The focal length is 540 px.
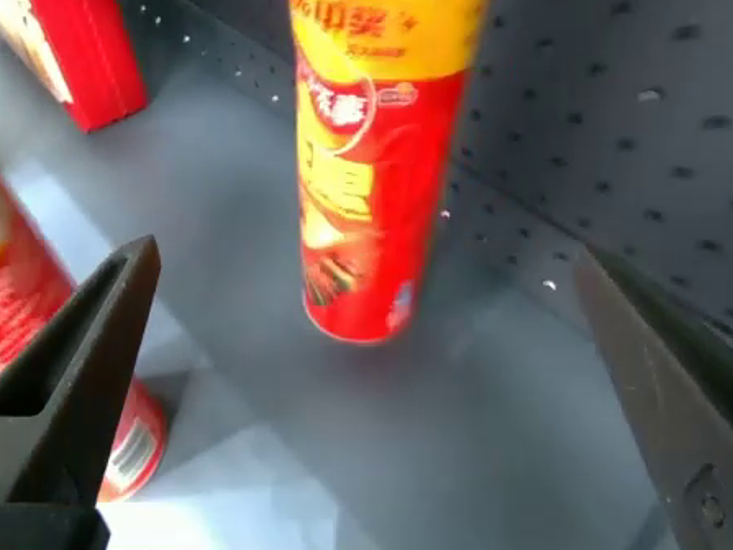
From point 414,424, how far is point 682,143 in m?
0.184

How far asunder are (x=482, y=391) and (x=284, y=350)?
0.117 meters

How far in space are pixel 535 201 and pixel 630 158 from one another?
59 millimetres

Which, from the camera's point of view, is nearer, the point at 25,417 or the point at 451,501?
the point at 25,417

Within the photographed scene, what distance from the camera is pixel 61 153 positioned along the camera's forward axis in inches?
15.82

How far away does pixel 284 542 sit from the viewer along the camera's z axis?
0.820 feet

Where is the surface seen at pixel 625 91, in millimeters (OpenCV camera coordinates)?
(107, -76, 225)

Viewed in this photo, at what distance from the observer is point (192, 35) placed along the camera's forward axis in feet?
1.464

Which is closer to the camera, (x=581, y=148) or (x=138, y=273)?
(x=138, y=273)

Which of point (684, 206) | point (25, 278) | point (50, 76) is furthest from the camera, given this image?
point (50, 76)

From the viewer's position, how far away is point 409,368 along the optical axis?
312 mm

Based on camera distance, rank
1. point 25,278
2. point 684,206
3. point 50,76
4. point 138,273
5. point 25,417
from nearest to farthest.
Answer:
point 25,417, point 138,273, point 25,278, point 684,206, point 50,76

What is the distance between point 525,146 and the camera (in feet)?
0.907

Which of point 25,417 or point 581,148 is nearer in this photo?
point 25,417

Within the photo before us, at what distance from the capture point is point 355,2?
151 millimetres

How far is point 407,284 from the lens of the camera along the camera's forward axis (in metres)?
0.275

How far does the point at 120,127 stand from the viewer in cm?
41.9

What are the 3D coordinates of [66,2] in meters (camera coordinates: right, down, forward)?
(-0.203, -0.184, 0.338)

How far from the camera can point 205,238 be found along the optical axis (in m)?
0.366

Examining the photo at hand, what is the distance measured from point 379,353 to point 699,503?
0.238 meters

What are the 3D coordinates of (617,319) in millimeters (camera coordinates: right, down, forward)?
(49, 9, 107)

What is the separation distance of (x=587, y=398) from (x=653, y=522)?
0.067 meters

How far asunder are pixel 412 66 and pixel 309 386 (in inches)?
7.57
